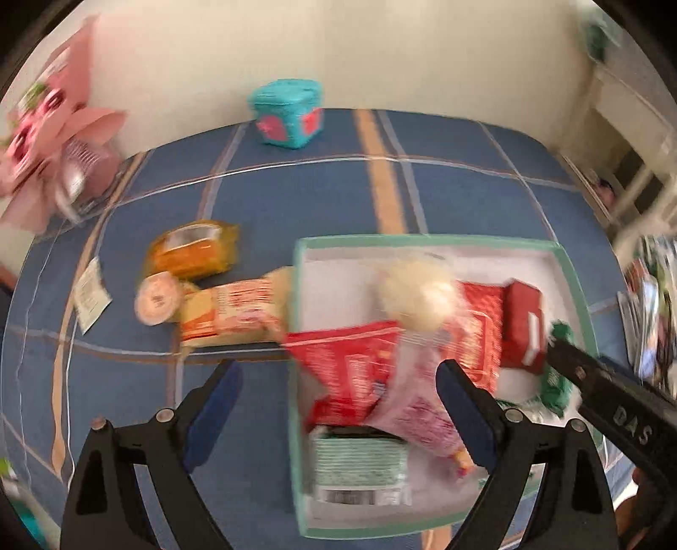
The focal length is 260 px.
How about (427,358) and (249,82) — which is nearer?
(427,358)

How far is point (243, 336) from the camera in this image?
7.12 inches

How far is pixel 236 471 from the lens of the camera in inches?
6.14

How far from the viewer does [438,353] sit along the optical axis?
0.162m

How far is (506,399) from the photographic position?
17.4cm

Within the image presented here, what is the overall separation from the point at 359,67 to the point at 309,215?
11.42 inches

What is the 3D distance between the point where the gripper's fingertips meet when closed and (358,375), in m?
0.024

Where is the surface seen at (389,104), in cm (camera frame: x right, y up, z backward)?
(9.0, 32.3, -36.0)

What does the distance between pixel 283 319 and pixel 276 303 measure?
0.013m

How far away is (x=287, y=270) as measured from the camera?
20.7cm

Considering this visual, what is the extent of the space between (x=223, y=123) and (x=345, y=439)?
1.605 ft

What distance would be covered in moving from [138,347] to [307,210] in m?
0.225

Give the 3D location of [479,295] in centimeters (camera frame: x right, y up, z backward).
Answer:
(12.2, -0.4, -20.0)

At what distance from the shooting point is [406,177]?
0.917 ft

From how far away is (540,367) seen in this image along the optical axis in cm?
17.1

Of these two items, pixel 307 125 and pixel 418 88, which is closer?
pixel 307 125

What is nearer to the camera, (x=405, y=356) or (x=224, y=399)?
(x=224, y=399)

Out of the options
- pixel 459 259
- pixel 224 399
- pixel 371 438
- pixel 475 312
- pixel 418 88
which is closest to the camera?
pixel 224 399

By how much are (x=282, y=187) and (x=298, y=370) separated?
20.3cm

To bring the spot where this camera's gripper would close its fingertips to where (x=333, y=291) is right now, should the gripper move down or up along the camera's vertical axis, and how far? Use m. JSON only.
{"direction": "up", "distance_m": 0.034}

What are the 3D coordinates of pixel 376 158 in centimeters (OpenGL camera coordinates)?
(4.9, 16.6, -29.4)

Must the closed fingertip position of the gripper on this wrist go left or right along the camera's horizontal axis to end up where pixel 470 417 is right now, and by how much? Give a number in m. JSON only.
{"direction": "right", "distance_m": 0.046}

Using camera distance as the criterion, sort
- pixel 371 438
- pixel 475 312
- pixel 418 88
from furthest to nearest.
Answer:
pixel 418 88 → pixel 475 312 → pixel 371 438

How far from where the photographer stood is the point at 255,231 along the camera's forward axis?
248 mm

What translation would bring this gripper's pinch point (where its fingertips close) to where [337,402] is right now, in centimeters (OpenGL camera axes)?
(0.1, -2.9, -0.8)

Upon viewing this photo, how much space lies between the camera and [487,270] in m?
0.227

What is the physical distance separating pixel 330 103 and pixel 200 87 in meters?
0.229
